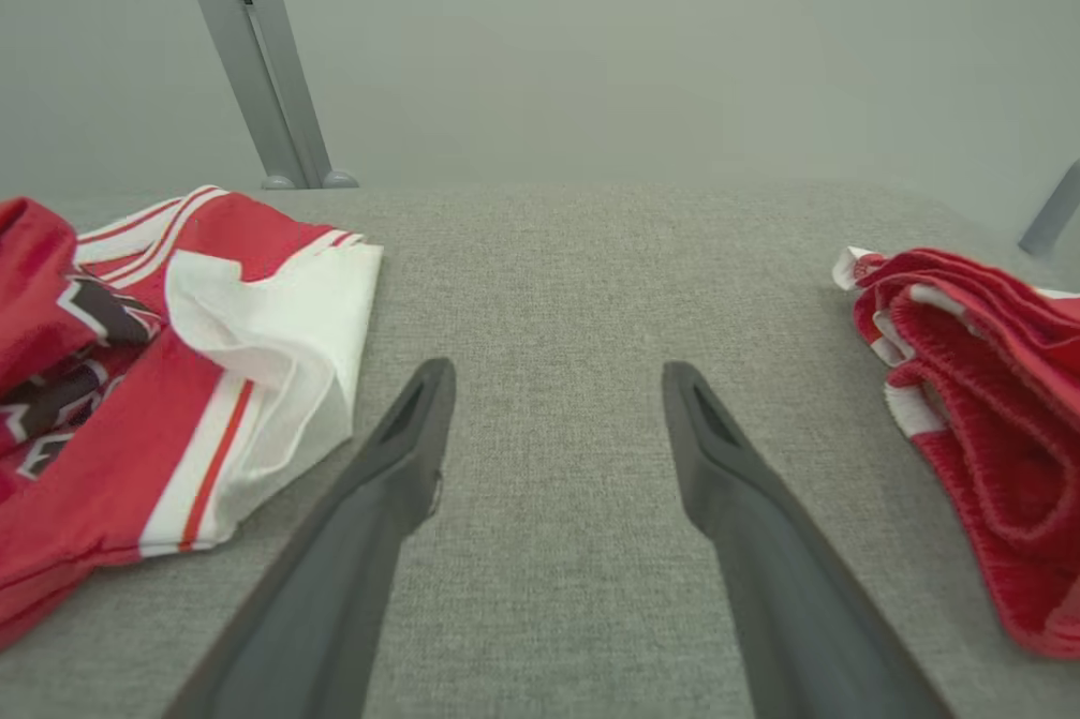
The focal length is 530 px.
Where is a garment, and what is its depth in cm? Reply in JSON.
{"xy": [1055, 399], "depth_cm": 11.4}
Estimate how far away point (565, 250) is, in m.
0.262
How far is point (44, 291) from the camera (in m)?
0.148
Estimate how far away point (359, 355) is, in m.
0.199
